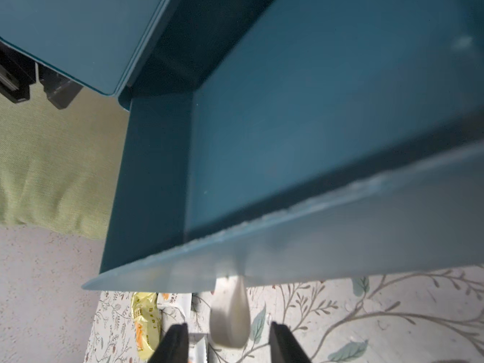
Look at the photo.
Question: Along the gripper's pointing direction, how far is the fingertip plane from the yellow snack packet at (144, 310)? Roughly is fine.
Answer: About 17 centimetres.

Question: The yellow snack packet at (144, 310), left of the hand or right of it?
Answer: Left.

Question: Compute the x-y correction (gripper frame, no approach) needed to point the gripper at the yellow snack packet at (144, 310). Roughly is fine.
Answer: Left by 11 centimetres, then down by 18 centimetres.

